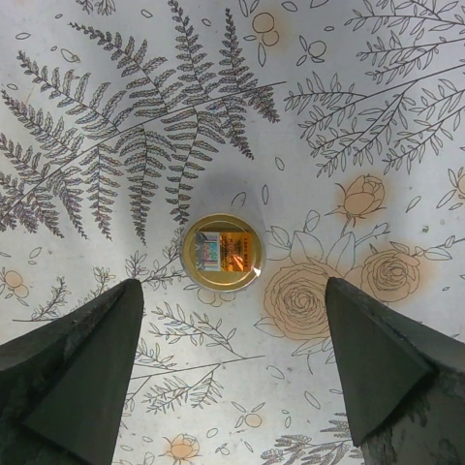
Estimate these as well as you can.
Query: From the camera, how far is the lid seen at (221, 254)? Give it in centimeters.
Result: 18.6 centimeters
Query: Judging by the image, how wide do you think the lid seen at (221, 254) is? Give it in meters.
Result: 0.037 meters
